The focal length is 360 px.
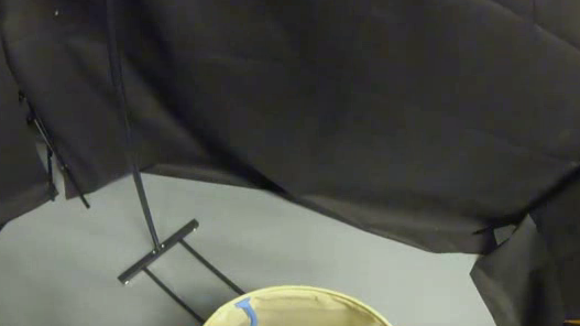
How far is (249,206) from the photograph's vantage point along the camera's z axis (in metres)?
1.035

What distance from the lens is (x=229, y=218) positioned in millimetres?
996

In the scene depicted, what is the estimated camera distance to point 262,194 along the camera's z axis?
1.069 meters

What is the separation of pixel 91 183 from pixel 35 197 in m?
0.237

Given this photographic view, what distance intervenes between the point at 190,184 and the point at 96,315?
1.762 feet

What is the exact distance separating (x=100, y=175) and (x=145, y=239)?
0.285 metres

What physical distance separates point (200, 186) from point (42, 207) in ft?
1.918

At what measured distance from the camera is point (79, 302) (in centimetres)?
76.1

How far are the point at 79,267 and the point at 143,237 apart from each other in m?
0.225

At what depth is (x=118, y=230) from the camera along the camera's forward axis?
94.6 centimetres

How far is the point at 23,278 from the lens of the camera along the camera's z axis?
78.0 cm

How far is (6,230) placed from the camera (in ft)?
2.926

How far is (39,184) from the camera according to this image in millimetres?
981

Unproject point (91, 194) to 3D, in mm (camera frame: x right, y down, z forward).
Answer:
(-665, 112, 1043)

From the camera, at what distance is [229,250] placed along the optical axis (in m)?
0.923

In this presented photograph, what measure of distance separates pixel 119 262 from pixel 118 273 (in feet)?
0.126

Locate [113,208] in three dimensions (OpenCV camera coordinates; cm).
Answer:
(-55.9, 15.8, 100.6)

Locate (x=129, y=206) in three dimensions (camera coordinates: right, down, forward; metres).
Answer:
(-0.505, 0.150, 1.015)
